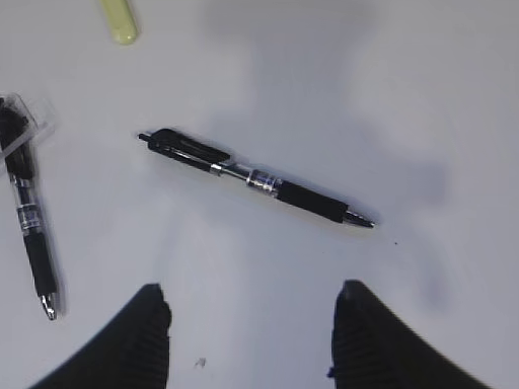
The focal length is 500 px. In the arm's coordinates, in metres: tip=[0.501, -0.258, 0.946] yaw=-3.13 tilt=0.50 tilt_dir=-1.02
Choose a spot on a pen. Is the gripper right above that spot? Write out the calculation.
Pen: at (169, 143)
Going straight down, the gripper lands at: (318, 237)
Gap right in the image: about -0.087 m
Gap up in the image: about 0.055 m
Image right, in the arm's axes = (cos(yaw), sin(yaw)) = (cos(-3.13), sin(-3.13)) = (-1.000, -0.012)
Image up, in the arm's axes = (-sin(yaw), cos(yaw)) = (0.012, -1.000)
Move = gap right * image right + gap up * image up = -0.087 * (-1.000, -0.012) + 0.055 * (0.012, -1.000) = (0.088, -0.054) m
Target = tip + move = (0.501, -0.258) + (0.088, -0.054) = (0.589, -0.312) m
Distance to move = sqrt(0.088^2 + (-0.054)^2) = 0.103 m
Lined up (within 0.02 m)? 0.103 >= 0.02, so no
